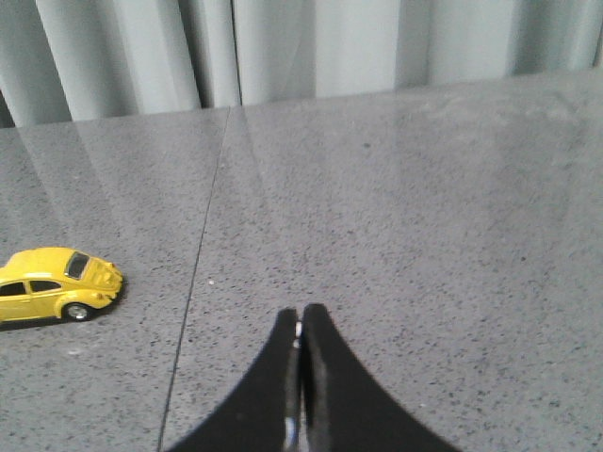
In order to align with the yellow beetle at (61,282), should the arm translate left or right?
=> It's left for the yellow beetle at (61,282).
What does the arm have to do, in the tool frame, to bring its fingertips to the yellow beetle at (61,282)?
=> Shift 16.0 cm left, 7.8 cm down and 17.3 cm forward.
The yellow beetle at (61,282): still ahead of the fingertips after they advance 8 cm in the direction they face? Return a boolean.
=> true
